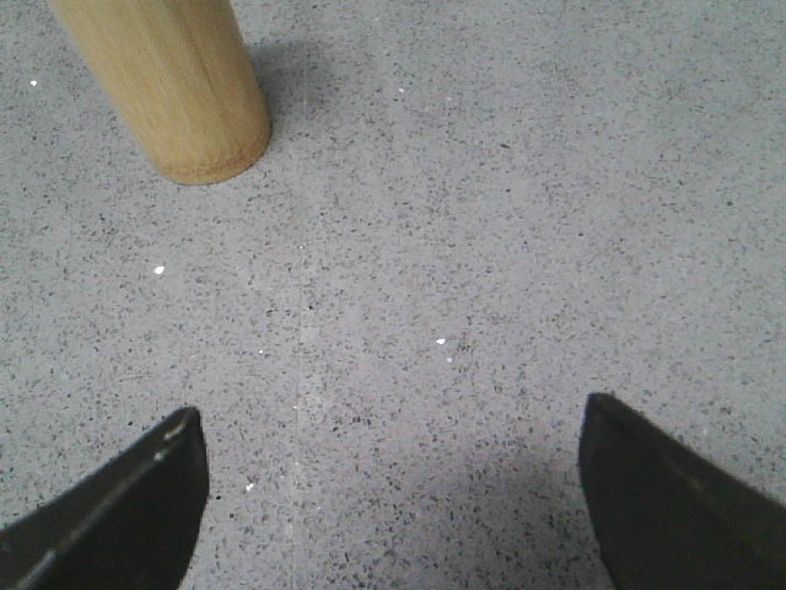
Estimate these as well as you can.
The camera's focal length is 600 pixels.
How do I reposition the tool tip sideways and up or down so it's aimed at the bamboo cylinder located at (170, 62)?

Left: 0.107 m; up: 0.067 m.

How much more must the gripper move forward for its fingers to be level with the bamboo cylinder located at (170, 62)?

0.204 m.

